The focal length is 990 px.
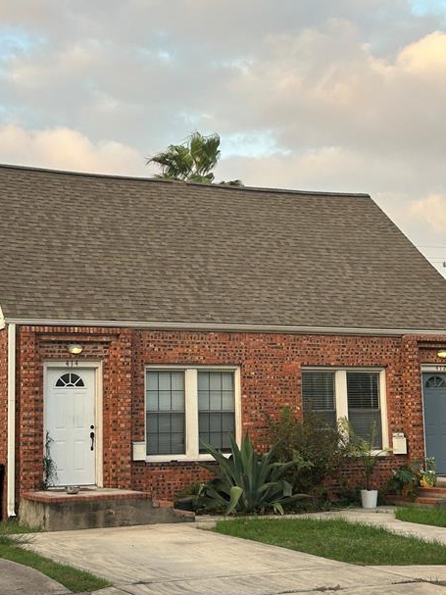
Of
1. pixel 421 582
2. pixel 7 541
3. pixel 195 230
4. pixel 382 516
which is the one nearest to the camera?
pixel 421 582

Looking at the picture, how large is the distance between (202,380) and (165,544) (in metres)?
5.51

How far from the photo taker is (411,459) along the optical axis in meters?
19.4

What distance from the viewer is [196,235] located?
20.8 m

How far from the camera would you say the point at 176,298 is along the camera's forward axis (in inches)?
733

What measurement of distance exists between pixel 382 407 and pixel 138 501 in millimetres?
6145

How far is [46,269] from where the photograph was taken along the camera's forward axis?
709 inches

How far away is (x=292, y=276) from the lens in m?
20.4

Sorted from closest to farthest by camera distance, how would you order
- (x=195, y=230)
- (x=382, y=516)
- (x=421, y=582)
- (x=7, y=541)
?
(x=421, y=582)
(x=7, y=541)
(x=382, y=516)
(x=195, y=230)

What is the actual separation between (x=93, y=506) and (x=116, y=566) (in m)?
3.69

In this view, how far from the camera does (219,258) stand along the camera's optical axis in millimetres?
20285

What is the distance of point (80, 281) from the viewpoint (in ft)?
59.1

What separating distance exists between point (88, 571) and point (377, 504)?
29.4 feet

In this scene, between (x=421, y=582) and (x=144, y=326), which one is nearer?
(x=421, y=582)

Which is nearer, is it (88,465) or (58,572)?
(58,572)

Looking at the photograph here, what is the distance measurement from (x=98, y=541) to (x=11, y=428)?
3.59 meters

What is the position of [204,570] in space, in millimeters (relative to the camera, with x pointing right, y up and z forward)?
(-212, -3104, 11367)

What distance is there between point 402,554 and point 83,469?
6670 mm

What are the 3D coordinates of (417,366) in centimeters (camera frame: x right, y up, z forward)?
(386, -136, 1975)

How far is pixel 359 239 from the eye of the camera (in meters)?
22.7

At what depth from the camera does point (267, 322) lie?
18716mm

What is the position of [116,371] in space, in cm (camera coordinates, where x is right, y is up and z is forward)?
(-186, -128, 1732)

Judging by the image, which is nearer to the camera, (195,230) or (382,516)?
(382,516)
